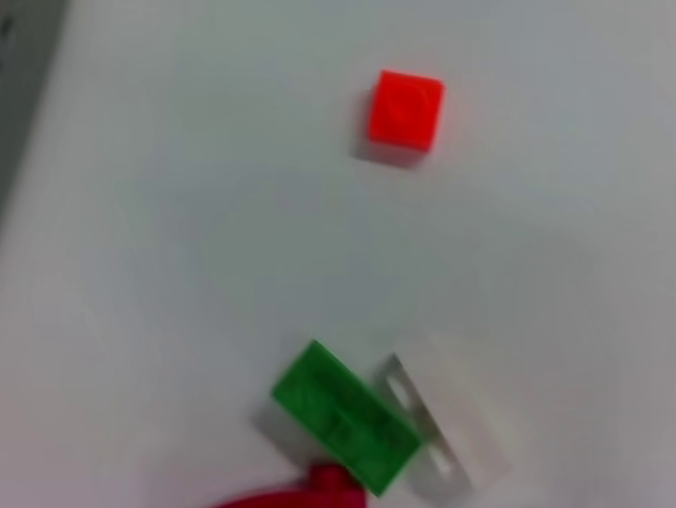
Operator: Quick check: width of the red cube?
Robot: 1.5 cm
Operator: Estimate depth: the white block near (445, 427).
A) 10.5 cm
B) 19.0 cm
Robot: B
